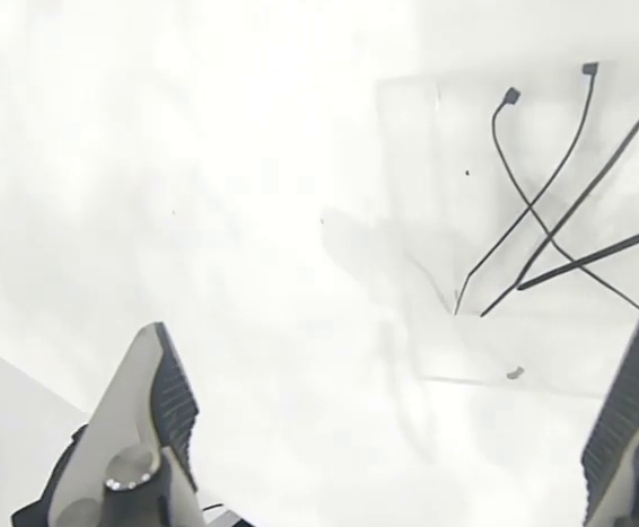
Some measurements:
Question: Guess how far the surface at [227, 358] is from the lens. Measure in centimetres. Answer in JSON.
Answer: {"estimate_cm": 26.7}

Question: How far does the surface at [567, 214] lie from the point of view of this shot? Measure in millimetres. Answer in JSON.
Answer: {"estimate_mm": 154}

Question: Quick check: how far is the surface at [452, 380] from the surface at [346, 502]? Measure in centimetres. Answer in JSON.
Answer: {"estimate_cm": 11.0}

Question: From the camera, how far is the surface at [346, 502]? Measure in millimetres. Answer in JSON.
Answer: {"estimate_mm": 263}

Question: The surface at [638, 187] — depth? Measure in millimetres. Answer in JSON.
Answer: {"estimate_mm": 140}

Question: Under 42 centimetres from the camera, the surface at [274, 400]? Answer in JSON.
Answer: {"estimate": true}

